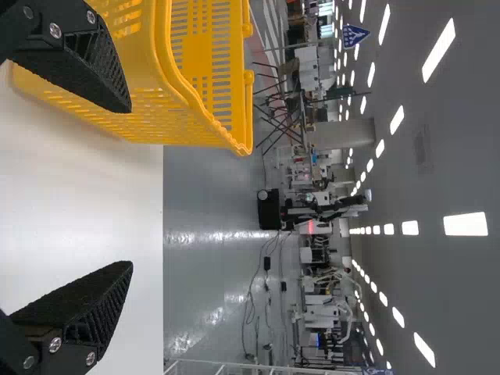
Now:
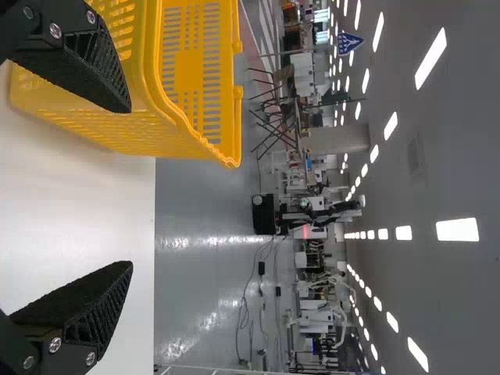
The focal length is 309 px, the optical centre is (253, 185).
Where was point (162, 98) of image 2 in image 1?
[175, 73]
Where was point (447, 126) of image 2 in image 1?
[455, 119]
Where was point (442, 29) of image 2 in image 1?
[450, 21]
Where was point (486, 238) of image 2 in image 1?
[495, 232]
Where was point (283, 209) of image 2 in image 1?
[288, 204]
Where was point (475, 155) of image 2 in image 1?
[484, 148]
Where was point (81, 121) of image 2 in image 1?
[87, 104]
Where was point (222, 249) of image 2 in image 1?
[227, 244]
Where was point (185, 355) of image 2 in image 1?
[192, 349]
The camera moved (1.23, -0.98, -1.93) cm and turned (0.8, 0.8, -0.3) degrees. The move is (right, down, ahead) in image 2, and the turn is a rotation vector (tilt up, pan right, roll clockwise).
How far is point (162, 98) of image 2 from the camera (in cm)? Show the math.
In image 1: (175, 73)
Lens distortion: small
With the camera's turn undone = (175, 73) rotated by (-0.8, -0.8, 0.3) degrees = (171, 77)
Disparity in y = 77 - 98 = -21 px
Pixels from centre = 77 - 185 = -108 px
Depth = (focal length × move down - pixels from centre × move ahead) / disparity = (309 × (-0.98) - (-108) × (-1.93)) / (-21) = (-302.82 - 208.44) / (-21) = -511.26 / (-21) = 24.3 cm
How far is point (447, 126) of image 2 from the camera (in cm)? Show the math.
In image 1: (455, 119)
Lens distortion: small
With the camera's turn undone = (455, 119) rotated by (-0.8, -0.8, 0.3) degrees = (449, 125)
Disparity in x = 449 - 447 = 2 px, too small to triangulate
Depth ≈ 396.2 cm
